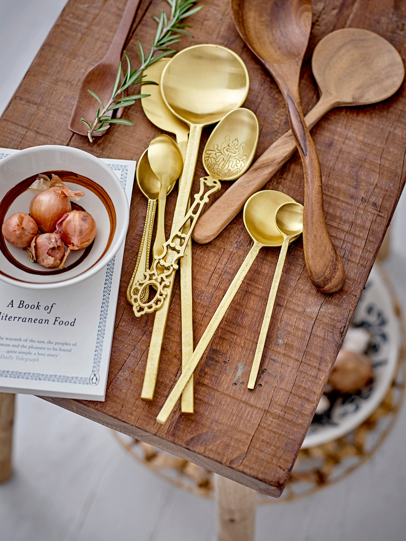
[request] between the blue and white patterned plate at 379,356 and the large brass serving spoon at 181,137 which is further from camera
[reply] The blue and white patterned plate is the more distant one.
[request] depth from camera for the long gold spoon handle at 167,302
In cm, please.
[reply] Somewhere near 43.7 cm.
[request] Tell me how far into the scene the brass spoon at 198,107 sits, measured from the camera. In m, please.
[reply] Approximately 0.489 m.
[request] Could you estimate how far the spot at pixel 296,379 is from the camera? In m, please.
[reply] Estimated at 0.431 m.
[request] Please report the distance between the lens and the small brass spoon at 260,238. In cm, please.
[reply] About 46.0 cm from the camera.
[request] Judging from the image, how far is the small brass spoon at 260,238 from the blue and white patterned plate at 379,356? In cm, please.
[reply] roughly 33.2 cm
